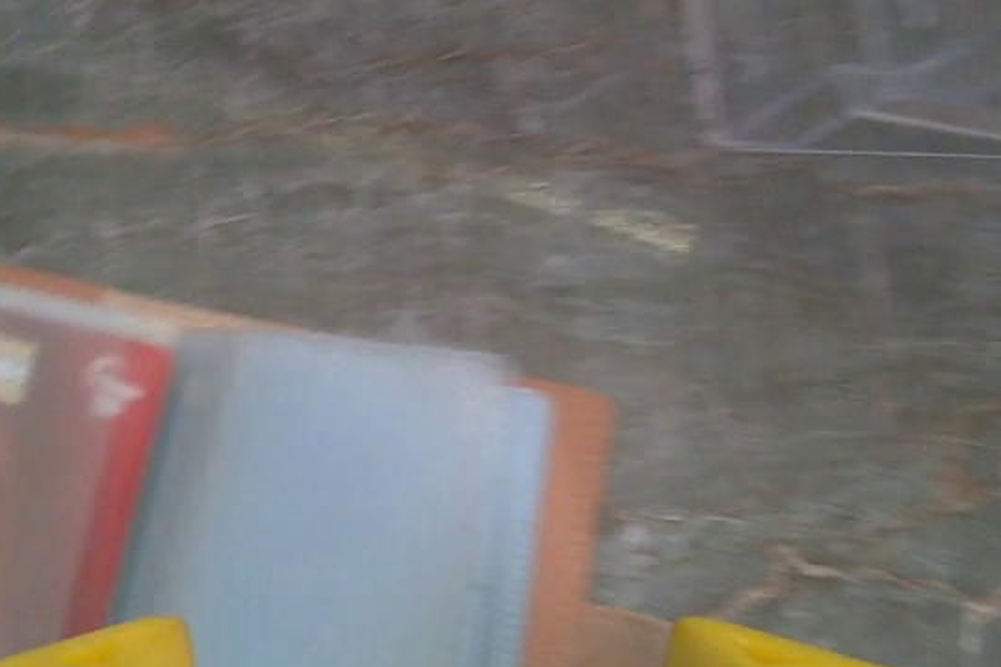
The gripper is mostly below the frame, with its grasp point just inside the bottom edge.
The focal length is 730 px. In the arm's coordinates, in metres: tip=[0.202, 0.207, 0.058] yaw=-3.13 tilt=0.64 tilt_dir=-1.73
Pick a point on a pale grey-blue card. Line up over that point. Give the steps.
Pale grey-blue card: at (338, 573)
Going straight down, the gripper lands at: (405, 613)
Gap right in the picture ~ -0.012 m
Gap up in the picture ~ 0.007 m
Picture right, in the arm's axes = (cos(yaw), sin(yaw)) = (cos(-3.13), sin(-3.13)) = (-1.000, -0.012)
Picture up, in the arm's axes = (-sin(yaw), cos(yaw)) = (0.012, -1.000)
Move = gap right * picture right + gap up * picture up = -0.012 * (-1.000, -0.012) + 0.007 * (0.012, -1.000) = (0.012, -0.007) m
Goal = tip + move = (0.202, 0.207) + (0.012, -0.007) = (0.214, 0.200) m
Distance to move = sqrt(0.012**2 + (-0.007)**2) = 0.014 m
Lined up to begin with (within 0.02 m)? 0.014 < 0.02, so yes
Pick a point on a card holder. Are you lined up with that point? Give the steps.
Card holder: at (565, 498)
Going straight down, the gripper lands at: (405, 613)
Gap right in the picture ~ 0.033 m
Gap up in the picture ~ 0.021 m
Picture right, in the arm's axes = (cos(yaw), sin(yaw)) = (cos(-3.13), sin(-3.13)) = (-1.000, -0.012)
Picture up, in the arm's axes = (-sin(yaw), cos(yaw)) = (0.012, -1.000)
Move = gap right * picture right + gap up * picture up = 0.033 * (-1.000, -0.012) + 0.021 * (0.012, -1.000) = (-0.033, -0.021) m
Goal = tip + move = (0.202, 0.207) + (-0.033, -0.021) = (0.169, 0.186) m
Distance to move = sqrt((-0.033)**2 + (-0.021)**2) = 0.039 m
Lined up (within 0.02 m)? 0.039 >= 0.02, so no
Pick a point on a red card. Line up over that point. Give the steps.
Red card: at (13, 498)
Going straight down, the gripper lands at: (405, 613)
Gap right in the picture ~ -0.066 m
Gap up in the picture ~ 0.021 m
Picture right, in the arm's axes = (cos(yaw), sin(yaw)) = (cos(-3.13), sin(-3.13)) = (-1.000, -0.012)
Picture up, in the arm's axes = (-sin(yaw), cos(yaw)) = (0.012, -1.000)
Move = gap right * picture right + gap up * picture up = -0.066 * (-1.000, -0.012) + 0.021 * (0.012, -1.000) = (0.066, -0.020) m
Goal = tip + move = (0.202, 0.207) + (0.066, -0.020) = (0.268, 0.187) m
Distance to move = sqrt(0.066**2 + (-0.020)**2) = 0.069 m
Lined up to begin with (within 0.02 m)? 0.069 >= 0.02, so no
